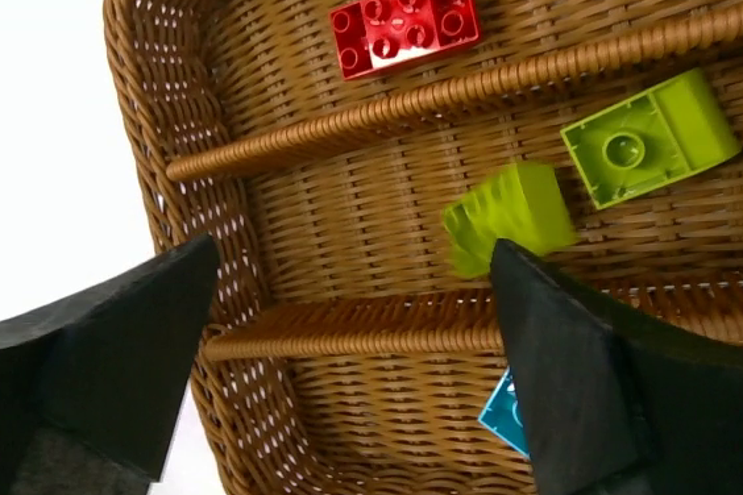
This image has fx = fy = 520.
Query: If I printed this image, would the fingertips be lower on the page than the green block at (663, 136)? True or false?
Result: True.
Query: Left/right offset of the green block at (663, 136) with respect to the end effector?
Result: That's 0.103 m to the right.
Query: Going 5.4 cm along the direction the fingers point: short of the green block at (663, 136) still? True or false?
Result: False
